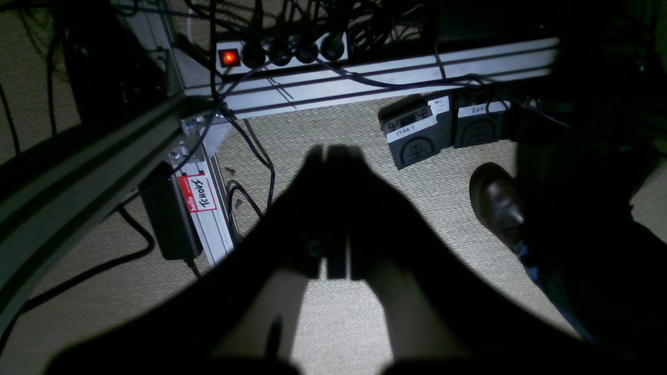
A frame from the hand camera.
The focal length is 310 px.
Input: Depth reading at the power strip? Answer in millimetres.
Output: 484
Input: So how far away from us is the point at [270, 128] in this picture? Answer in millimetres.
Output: 640
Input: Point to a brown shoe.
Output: [495, 202]
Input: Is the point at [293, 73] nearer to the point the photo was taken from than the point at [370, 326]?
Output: Yes.
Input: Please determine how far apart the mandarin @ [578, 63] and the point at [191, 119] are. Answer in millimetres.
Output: Not in this picture.
